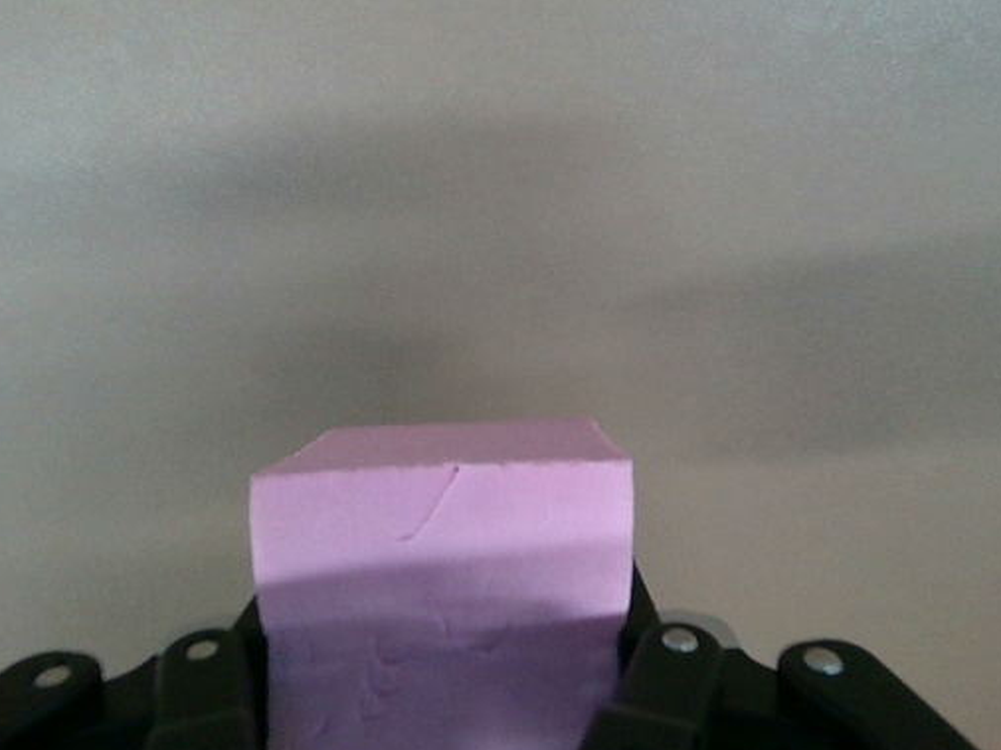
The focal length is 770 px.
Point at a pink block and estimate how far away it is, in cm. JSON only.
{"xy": [442, 568], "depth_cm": 11.6}
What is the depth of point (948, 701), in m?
0.309
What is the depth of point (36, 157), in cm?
29.5
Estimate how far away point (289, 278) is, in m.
0.295
